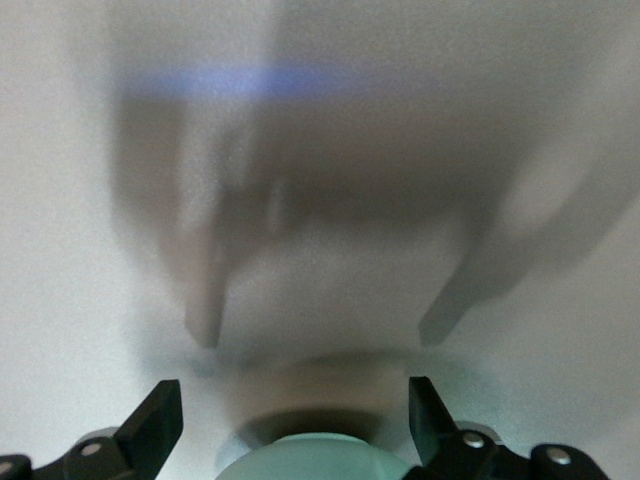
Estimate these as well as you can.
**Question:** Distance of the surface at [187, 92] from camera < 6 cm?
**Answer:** no

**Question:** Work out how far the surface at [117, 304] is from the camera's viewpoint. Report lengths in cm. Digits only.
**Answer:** 14.7

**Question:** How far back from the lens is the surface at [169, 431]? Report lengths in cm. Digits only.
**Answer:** 13.7

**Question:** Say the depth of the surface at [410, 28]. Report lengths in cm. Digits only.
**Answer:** 9.2

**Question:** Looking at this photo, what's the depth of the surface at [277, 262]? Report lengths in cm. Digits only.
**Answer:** 13.5

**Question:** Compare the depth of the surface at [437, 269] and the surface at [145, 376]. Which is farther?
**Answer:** surface at [145, 376]

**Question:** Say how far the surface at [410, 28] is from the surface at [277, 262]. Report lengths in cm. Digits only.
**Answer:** 8.1

